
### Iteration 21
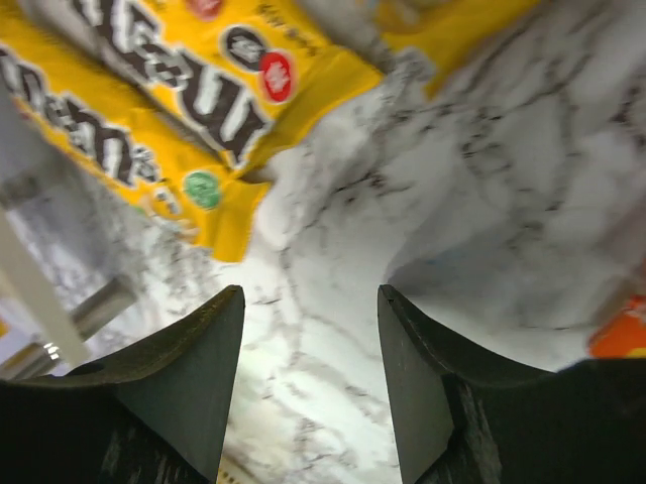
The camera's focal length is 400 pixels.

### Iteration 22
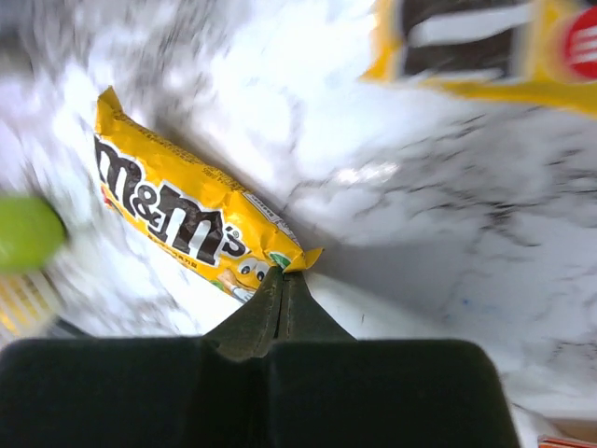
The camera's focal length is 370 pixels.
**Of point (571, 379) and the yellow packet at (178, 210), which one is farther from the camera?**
yellow packet at (178, 210)

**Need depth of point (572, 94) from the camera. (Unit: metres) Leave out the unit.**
0.078

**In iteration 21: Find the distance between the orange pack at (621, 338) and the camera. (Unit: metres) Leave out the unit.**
0.101

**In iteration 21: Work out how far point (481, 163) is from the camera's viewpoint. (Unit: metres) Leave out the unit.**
0.102

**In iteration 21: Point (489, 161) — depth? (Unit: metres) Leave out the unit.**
0.101

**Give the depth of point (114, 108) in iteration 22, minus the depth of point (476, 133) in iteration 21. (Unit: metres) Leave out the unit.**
0.053

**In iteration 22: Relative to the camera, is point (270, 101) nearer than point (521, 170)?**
nope

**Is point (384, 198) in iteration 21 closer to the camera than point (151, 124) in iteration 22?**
yep

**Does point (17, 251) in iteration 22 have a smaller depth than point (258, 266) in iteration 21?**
nope

